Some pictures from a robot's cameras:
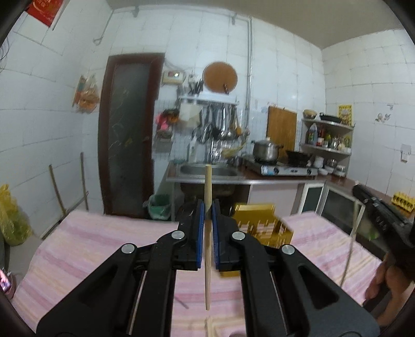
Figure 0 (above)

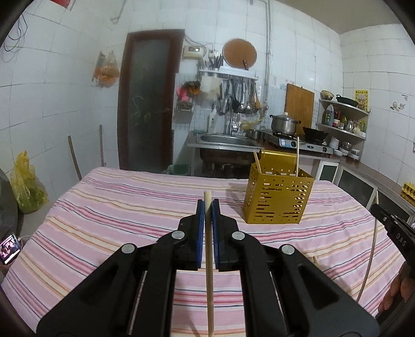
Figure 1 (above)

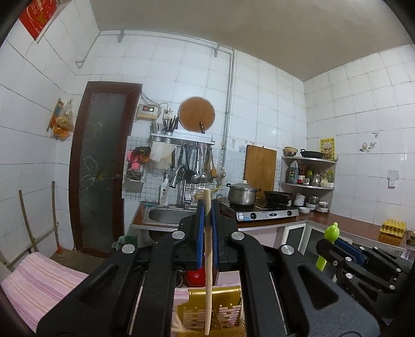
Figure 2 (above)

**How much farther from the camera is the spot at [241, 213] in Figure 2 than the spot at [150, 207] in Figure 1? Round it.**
0.8 m

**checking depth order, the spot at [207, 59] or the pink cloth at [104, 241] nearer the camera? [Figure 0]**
the pink cloth at [104, 241]

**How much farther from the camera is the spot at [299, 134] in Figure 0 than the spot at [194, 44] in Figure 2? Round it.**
0.3 m

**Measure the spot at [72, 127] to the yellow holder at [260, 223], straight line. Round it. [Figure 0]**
1.8 m

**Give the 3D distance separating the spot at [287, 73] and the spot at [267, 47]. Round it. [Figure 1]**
0.4 m

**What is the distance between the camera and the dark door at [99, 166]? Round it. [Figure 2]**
1.3 m

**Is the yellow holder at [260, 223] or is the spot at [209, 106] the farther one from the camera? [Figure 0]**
the spot at [209, 106]

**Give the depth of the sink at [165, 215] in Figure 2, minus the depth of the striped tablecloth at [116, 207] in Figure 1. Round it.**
0.8 m

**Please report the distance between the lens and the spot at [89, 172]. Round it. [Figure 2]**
1.3 m

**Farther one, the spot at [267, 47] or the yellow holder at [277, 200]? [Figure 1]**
the spot at [267, 47]

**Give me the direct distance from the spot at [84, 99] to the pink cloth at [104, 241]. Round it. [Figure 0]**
1.5 m

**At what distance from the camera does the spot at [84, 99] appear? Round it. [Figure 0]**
1.2 m

